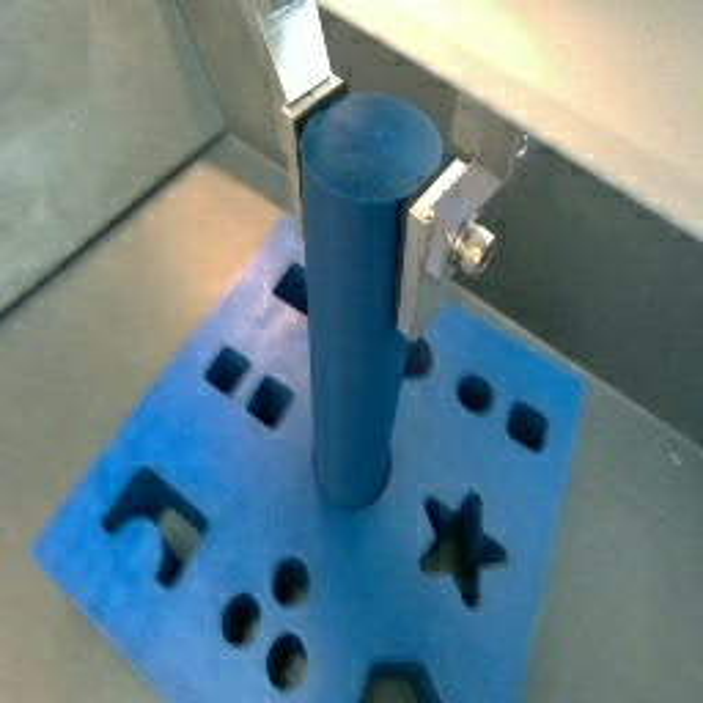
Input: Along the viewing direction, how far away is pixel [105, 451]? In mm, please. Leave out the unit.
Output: 235
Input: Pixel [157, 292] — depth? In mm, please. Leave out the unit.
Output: 350
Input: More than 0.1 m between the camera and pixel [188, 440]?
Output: yes
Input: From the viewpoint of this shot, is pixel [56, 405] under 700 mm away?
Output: yes
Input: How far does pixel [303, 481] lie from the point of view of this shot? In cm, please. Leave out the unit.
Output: 23.0
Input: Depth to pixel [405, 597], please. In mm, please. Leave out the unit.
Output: 205
